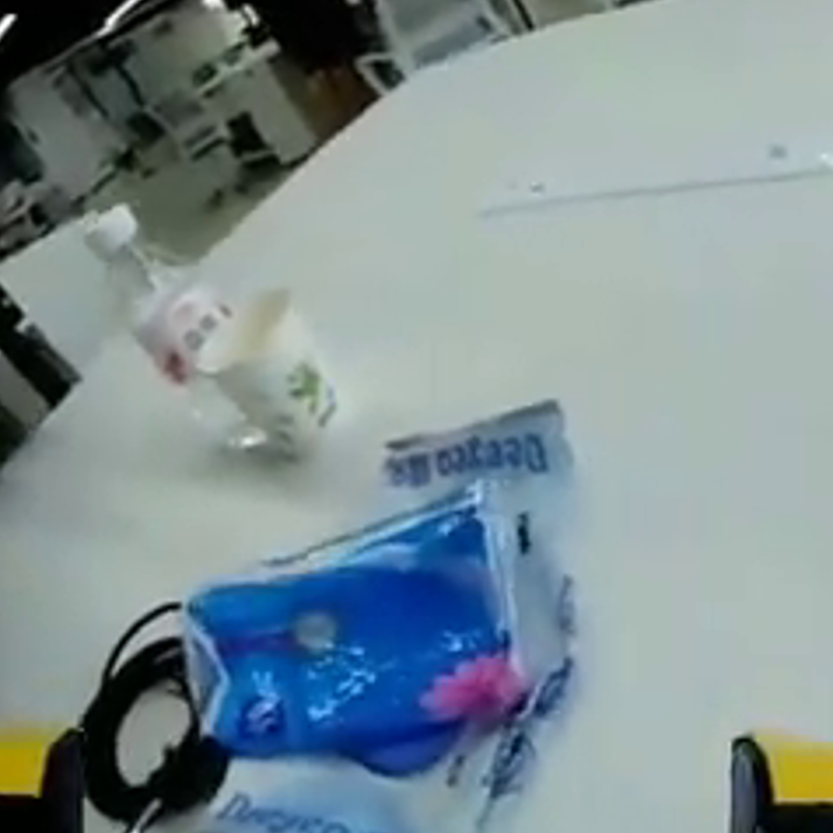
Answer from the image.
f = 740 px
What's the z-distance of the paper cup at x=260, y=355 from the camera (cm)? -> 39.6 cm.
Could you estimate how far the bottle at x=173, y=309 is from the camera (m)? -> 0.427 m.
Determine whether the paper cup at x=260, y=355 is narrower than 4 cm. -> No.
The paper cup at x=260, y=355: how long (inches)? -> 3.5 in.
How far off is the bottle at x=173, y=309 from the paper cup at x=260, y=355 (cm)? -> 7.5 cm.
